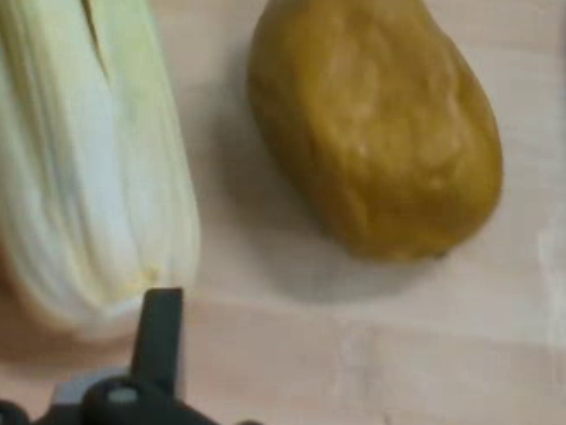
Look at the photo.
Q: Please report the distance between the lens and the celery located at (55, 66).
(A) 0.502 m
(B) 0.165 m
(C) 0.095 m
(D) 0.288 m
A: D
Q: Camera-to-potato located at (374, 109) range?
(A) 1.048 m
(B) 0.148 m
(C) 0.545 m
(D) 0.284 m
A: D
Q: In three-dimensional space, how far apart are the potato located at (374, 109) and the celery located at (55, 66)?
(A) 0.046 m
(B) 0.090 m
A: B
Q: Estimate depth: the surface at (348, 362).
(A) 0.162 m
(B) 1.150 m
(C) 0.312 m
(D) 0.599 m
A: C
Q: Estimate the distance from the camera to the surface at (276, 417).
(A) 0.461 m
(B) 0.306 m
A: B
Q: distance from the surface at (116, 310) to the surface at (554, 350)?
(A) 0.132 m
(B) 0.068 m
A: A
